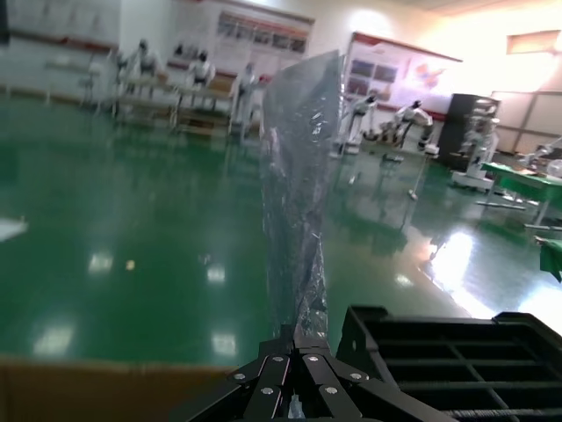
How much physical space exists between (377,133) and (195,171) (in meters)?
2.70

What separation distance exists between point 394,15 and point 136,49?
497.5 cm

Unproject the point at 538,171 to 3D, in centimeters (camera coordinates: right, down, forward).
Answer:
(400.7, -57.9, 525.0)

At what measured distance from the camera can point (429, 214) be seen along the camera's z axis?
4.39m

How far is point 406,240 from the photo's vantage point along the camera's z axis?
3.33 meters

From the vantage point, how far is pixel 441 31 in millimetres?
6895

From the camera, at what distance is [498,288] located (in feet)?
8.83

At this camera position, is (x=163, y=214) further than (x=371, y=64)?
No

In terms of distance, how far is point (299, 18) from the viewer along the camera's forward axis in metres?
6.50

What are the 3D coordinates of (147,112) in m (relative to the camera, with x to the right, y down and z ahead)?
(-2.403, -1.772, 6.306)

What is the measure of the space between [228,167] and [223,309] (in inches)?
121.48

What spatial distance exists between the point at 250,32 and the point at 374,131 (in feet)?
10.47

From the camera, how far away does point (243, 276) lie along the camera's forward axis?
2201 mm

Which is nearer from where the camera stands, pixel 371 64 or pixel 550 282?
pixel 550 282

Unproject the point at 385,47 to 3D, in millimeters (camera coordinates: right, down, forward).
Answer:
(2069, -3141, 6658)

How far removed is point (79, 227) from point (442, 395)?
2.54 m

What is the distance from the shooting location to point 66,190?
293.9cm

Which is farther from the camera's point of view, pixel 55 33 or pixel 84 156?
pixel 55 33

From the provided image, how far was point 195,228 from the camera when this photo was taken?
2.74 metres

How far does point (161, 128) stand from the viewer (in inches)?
250.25

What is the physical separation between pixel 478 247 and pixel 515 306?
1169mm

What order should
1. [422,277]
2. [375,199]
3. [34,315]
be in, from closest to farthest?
[34,315]
[422,277]
[375,199]

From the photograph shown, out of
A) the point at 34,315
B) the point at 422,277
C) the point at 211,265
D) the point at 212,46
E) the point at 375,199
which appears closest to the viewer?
the point at 34,315
